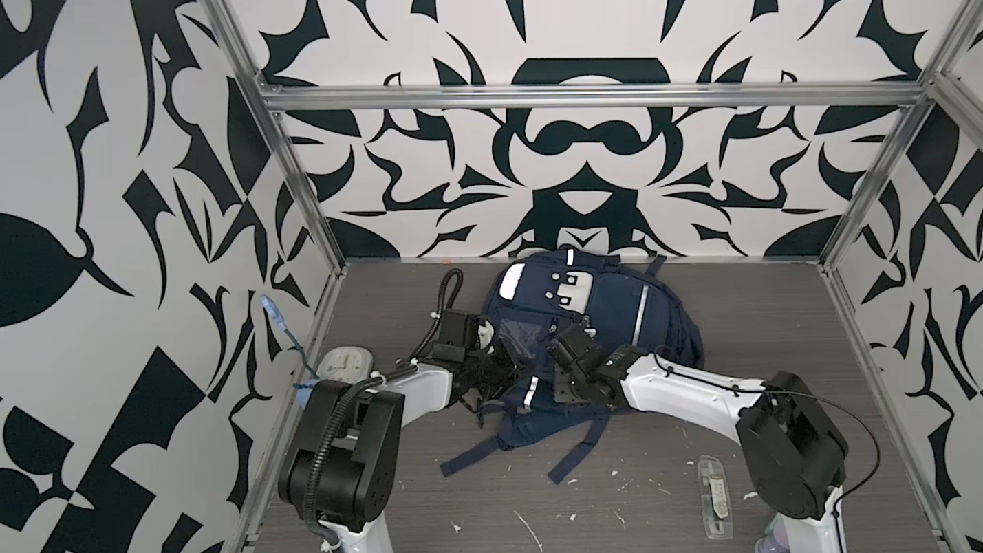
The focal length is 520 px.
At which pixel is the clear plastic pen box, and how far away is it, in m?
(717, 512), 0.854 m
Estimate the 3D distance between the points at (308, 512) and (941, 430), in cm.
101.4
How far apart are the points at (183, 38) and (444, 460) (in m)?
0.78
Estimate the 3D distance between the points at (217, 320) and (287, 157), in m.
0.36
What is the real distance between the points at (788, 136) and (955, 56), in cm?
27.9
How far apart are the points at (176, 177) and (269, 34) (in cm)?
31.6
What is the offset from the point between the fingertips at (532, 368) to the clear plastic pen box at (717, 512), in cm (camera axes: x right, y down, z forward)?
30.8, 22.4, -11.9
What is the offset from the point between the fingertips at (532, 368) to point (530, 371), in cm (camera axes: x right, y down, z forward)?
-0.3, 0.3, -2.1
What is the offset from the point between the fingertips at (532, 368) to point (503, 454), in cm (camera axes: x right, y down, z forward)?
-5.0, 14.9, -4.6
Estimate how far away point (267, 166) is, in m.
1.01
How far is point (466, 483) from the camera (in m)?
0.91
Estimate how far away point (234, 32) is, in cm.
86.2
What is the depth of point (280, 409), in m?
1.04
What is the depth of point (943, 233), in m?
0.93
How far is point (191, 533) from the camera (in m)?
0.80
